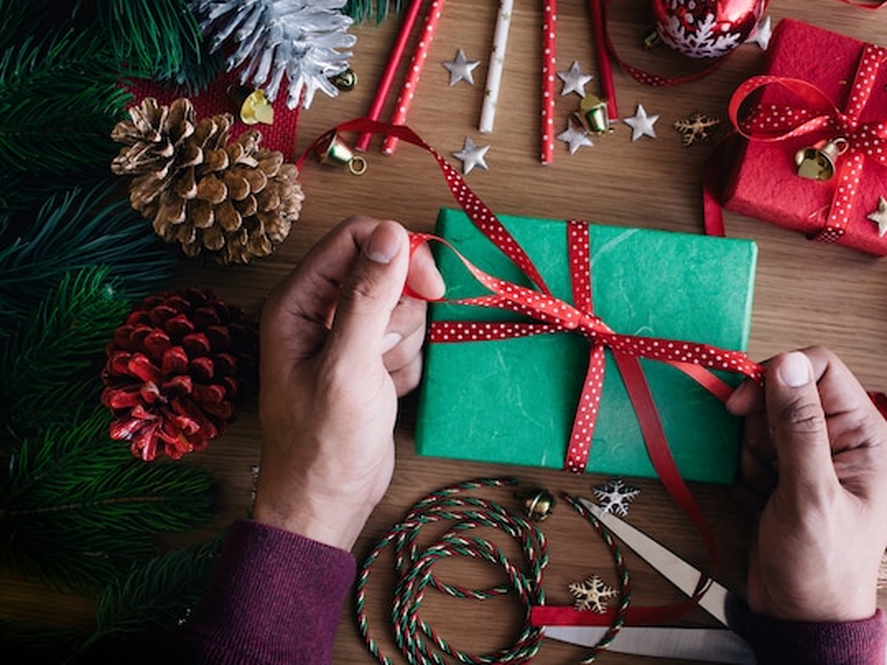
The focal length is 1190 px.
Q: Straight-line distance, the natural pine cone located at (x=206, y=181) to the red ribbon bow located at (x=851, y=129)?
A) 21 centimetres B) 14 centimetres C) 30 centimetres
A: C
Q: Please tell me the depth of the natural pine cone located at (x=206, y=181) as seen from the camera.
A) 53 centimetres B) 8 centimetres C) 28 centimetres D) 14 centimetres
A: A
Q: Distance, the red gift box located at (x=858, y=127) to the green gift box located at (x=553, y=367)?
A) 30 centimetres B) 18 centimetres
A: B
Q: If I'm looking through this camera, how far away is the red ribbon bow located at (x=851, y=129)?
A) 109 centimetres B) 56 centimetres
A: B
Q: Give me the direct distance from the surface at (x=165, y=17) to the surface at (x=529, y=25).
A) 8 centimetres B) 18 centimetres
A: B
Q: Depth of the red gift box located at (x=858, y=127) from the viewer?
A) 56 centimetres B) 30 centimetres C) 107 centimetres D) 202 centimetres
A: A
